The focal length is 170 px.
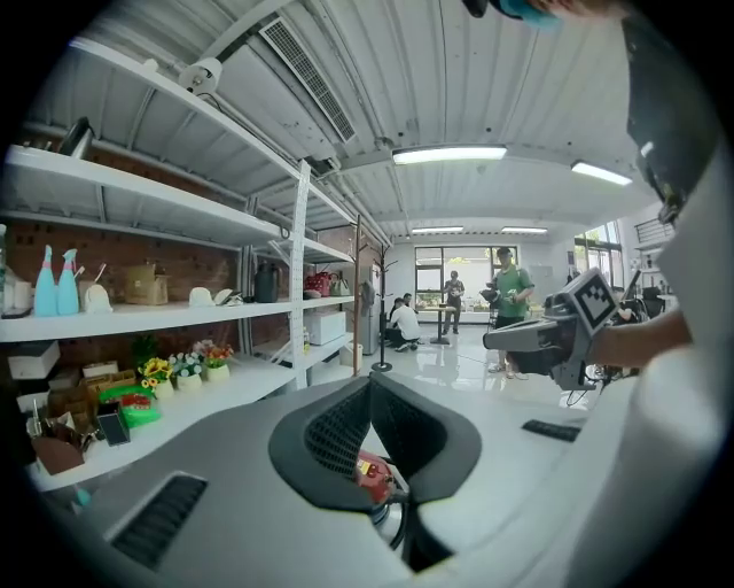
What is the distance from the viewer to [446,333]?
13.295 feet

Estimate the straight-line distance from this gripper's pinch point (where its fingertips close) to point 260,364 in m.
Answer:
1.230

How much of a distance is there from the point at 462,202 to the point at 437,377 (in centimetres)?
327.6

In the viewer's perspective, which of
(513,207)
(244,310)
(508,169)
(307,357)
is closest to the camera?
(244,310)

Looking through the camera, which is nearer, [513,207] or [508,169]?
[508,169]

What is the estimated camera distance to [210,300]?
61.1 cm

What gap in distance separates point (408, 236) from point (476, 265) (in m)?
2.300

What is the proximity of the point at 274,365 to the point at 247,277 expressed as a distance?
0.733 meters

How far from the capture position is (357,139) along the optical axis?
64.46 inches

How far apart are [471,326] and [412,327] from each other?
10.017 feet

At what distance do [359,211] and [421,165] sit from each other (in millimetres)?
1337

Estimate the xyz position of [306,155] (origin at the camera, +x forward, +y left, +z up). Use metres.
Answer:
(1.496, 0.667, 1.481)

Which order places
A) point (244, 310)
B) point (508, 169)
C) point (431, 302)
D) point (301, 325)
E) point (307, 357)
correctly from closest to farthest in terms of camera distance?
point (244, 310)
point (301, 325)
point (307, 357)
point (508, 169)
point (431, 302)

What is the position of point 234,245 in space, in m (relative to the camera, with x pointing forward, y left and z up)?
(1.042, 0.974, 0.356)

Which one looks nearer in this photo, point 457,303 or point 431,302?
point 457,303

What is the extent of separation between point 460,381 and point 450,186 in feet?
9.941

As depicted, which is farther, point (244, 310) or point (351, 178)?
point (351, 178)

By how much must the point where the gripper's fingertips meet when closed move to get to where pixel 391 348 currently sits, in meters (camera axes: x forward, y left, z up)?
(3.024, -0.408, -0.961)

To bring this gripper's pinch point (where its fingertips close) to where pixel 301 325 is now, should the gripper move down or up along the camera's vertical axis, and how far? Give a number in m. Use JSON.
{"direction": "down", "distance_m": 0.147}

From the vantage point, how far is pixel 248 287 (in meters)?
1.234

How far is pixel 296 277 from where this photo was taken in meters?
1.013

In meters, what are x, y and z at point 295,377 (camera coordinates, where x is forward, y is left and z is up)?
(0.982, 0.467, -0.523)

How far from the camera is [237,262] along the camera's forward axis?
1163 millimetres

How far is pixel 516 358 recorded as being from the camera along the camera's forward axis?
204 mm

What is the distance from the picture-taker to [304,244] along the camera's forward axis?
1071mm

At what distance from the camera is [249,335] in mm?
1235

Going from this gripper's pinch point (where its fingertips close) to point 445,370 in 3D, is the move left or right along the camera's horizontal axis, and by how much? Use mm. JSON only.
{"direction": "right", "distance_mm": 1048}
